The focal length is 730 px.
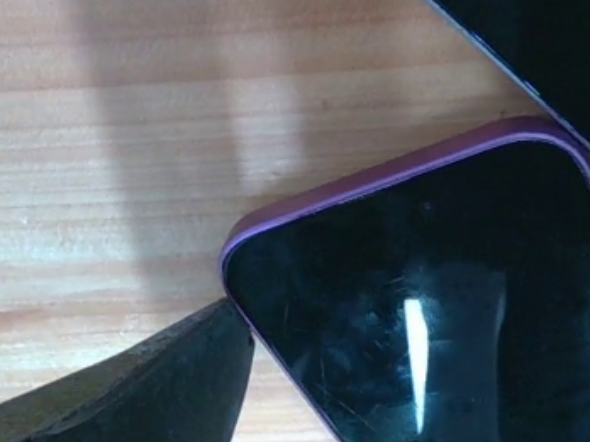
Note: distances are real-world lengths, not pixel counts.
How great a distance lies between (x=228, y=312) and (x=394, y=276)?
31 millimetres

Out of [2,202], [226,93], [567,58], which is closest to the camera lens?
[567,58]

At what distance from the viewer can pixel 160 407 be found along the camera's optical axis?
0.365 feet

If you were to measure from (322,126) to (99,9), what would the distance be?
40 mm

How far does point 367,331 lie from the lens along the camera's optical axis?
0.145 meters

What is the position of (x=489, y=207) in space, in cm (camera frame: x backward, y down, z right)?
(-12.7, -0.2, 3.4)

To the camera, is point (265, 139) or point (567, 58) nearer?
point (567, 58)

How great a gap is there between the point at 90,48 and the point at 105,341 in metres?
0.066

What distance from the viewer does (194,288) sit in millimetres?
157

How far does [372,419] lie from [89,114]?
0.082 meters

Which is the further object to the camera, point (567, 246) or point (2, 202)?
point (2, 202)

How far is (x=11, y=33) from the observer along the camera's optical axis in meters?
0.134

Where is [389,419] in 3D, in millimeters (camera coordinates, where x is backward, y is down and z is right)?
(-156, 42, 20)

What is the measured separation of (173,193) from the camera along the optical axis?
145 mm

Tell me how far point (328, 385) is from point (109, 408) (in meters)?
0.065

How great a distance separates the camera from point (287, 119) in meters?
0.133

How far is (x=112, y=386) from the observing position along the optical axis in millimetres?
103

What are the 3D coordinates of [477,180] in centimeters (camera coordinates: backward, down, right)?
(-12.5, -0.7, 3.2)

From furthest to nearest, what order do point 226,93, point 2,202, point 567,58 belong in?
point 2,202 → point 226,93 → point 567,58

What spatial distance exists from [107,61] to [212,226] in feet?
0.115

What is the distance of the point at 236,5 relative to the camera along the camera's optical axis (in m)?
0.124

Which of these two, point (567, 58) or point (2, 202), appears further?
point (2, 202)

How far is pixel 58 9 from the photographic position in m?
0.130
